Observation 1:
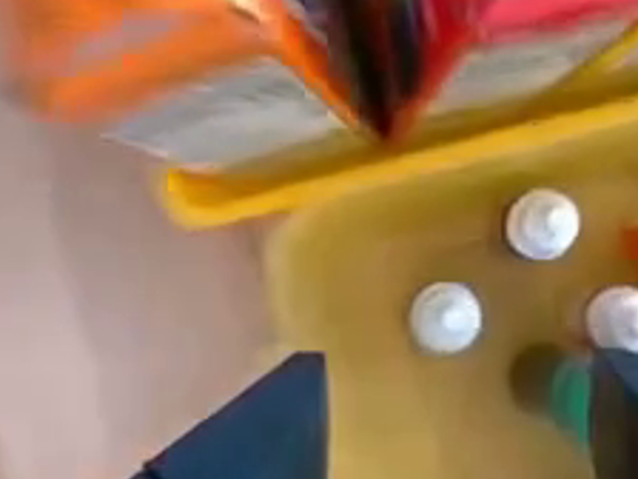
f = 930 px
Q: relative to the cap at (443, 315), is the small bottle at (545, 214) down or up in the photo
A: Up.
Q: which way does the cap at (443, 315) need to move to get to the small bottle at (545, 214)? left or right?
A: Right.
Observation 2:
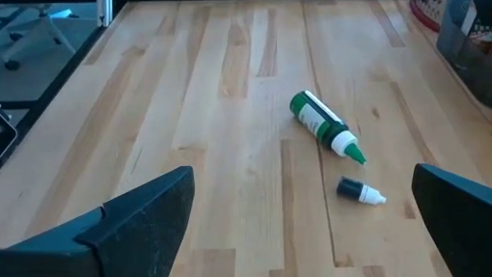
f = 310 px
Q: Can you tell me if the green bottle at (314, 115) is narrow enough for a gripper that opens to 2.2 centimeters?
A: No.
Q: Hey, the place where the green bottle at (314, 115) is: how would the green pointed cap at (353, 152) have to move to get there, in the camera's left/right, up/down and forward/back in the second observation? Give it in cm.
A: Left 3.9 centimeters; up 4.2 centimeters; forward 2.6 centimeters.
